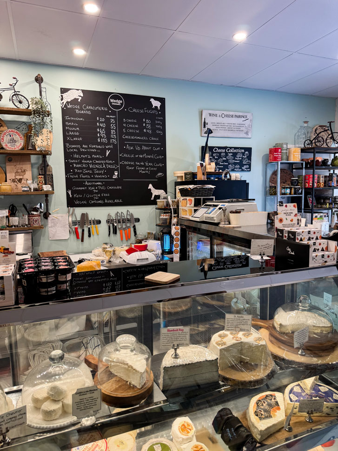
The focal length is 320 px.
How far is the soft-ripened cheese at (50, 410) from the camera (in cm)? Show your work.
Opposite edges: (40, 409), (62, 409)
Real span ≈ 7.3 cm
Span in pixels = 62 - 40 = 22 px
Depth = focal length · real span / span in pixels = 320 · 7.3 / 22 = 106.2 cm
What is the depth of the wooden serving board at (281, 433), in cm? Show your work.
Opposite edges: (240, 413), (337, 418)
Real span ≈ 39.8 cm
Span in pixels = √((337 - 240)² + (418 - 413)²) = 97 px
Depth = focal length · real span / span in pixels = 320 · 39.8 / 97 = 131.3 cm
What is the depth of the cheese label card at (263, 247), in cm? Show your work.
Opposite edges: (250, 247), (273, 247)
Real span ≈ 14.7 cm
Span in pixels = 273 - 250 = 23 px
Depth = focal length · real span / span in pixels = 320 · 14.7 / 23 = 204.5 cm
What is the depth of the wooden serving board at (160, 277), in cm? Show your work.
Opposite edges: (145, 276), (178, 280)
Real span ≈ 15.8 cm
Span in pixels = √((178 - 145)² + (280 - 276)²) = 33 px
Depth = focal length · real span / span in pixels = 320 · 15.8 / 33 = 153.2 cm
